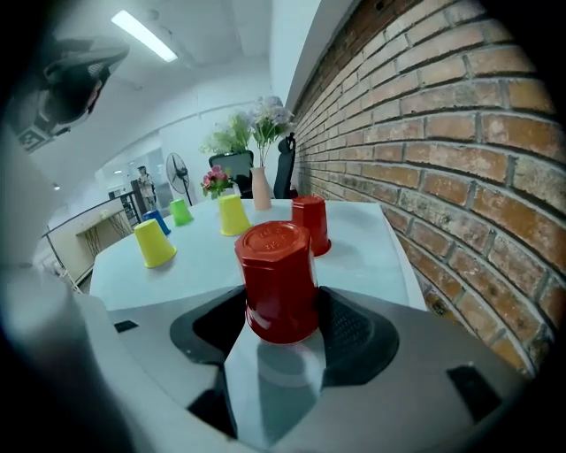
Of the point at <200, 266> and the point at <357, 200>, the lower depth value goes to the point at <200, 266>.
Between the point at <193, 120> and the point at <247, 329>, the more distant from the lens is the point at <193, 120>.
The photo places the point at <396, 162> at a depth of eleven inches.
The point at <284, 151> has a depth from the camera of forty-eight inches.
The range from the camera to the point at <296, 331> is three inches.
